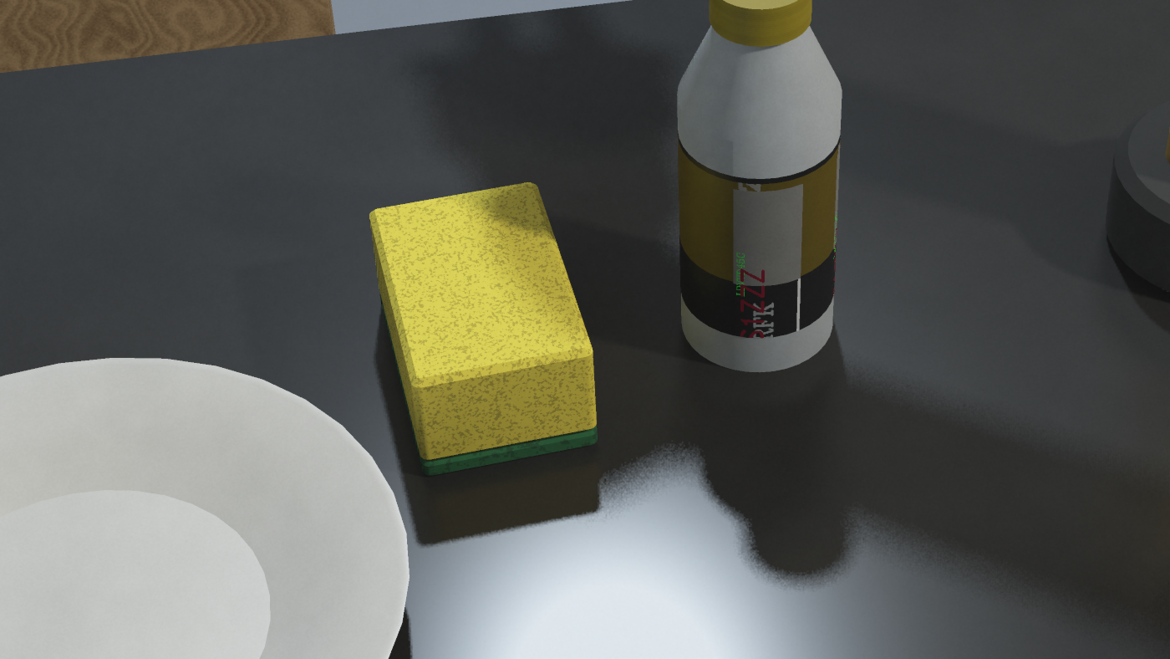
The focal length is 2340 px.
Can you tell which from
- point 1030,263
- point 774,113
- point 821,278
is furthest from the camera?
point 1030,263

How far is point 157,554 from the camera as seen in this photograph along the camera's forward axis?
698 millimetres

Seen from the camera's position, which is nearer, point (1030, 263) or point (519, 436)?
point (519, 436)

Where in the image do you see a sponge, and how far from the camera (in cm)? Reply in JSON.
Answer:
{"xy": [484, 329], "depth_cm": 71.0}

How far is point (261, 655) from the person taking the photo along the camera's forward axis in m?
0.667

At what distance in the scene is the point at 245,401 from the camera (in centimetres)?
72.4

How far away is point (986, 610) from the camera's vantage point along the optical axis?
26.52 inches

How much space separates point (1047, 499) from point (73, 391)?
11.89 inches

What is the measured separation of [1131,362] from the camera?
0.746 metres

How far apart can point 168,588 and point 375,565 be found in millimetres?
64

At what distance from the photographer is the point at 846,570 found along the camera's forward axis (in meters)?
0.687

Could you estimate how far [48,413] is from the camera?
0.728m

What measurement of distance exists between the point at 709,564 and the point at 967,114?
23.5cm

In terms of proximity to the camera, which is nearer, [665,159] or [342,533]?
[342,533]

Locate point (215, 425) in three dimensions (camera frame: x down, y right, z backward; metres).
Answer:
(0.030, -0.114, -0.723)

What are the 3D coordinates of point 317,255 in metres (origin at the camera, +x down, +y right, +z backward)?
(-0.025, -0.092, -0.801)

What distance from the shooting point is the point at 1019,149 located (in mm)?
828

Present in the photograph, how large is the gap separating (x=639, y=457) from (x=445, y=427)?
0.062 metres
